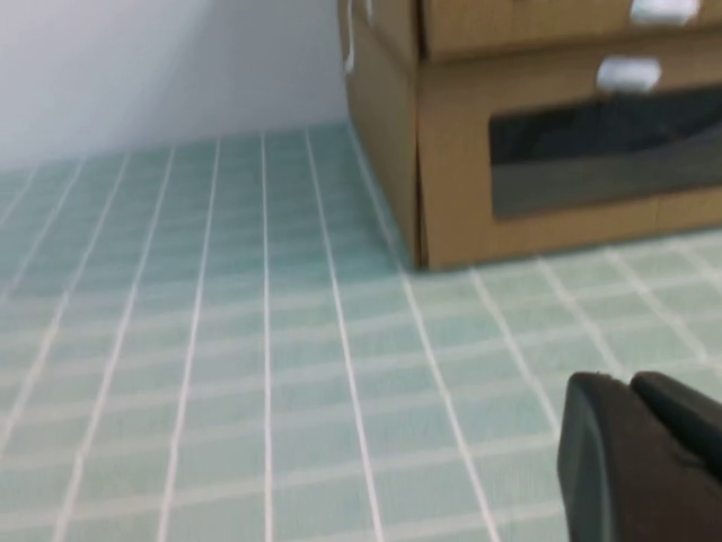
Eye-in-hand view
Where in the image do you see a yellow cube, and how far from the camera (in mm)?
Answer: I'd need a view that shows the yellow cube, and this one doesn't.
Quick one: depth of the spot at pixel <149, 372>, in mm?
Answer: ~416 mm.
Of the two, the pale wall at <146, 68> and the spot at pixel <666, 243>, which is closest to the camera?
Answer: The spot at pixel <666, 243>.
